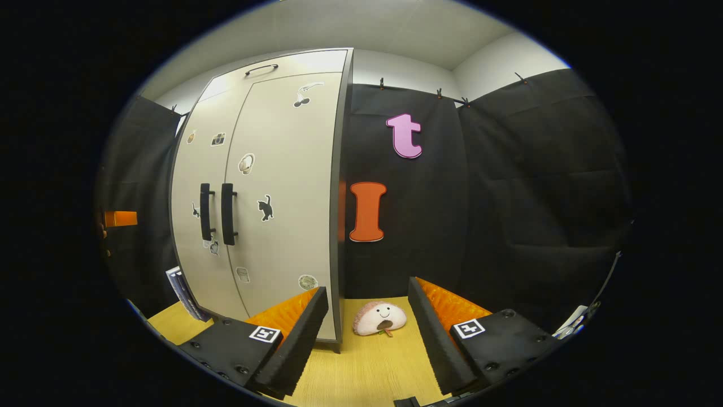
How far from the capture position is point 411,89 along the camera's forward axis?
2.808 feet

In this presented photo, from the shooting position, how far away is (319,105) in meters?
0.34

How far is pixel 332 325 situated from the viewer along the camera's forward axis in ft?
1.20

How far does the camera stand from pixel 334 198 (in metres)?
0.35

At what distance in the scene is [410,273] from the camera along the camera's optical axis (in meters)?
0.82

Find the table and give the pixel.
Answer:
(373, 361)

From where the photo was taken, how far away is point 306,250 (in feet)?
1.14

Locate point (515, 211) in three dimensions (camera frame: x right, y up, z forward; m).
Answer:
(0.680, -0.018, 0.578)

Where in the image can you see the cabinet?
[265, 192]

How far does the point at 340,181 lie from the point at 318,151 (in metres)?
0.09

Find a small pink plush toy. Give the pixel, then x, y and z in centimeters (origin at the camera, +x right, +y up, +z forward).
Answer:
(379,319), at (6.2, -44.2, 51.8)

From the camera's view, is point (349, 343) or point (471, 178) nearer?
point (349, 343)

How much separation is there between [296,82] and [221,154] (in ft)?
0.91

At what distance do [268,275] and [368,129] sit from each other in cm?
82.6

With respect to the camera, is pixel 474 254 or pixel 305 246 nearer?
pixel 305 246

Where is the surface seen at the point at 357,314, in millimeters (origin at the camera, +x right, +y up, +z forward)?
(-15, -437, 550)

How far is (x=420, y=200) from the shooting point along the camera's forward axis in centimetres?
82.9

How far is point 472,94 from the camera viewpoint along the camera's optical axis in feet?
2.89

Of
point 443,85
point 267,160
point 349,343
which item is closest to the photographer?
point 267,160

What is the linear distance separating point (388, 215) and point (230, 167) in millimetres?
674
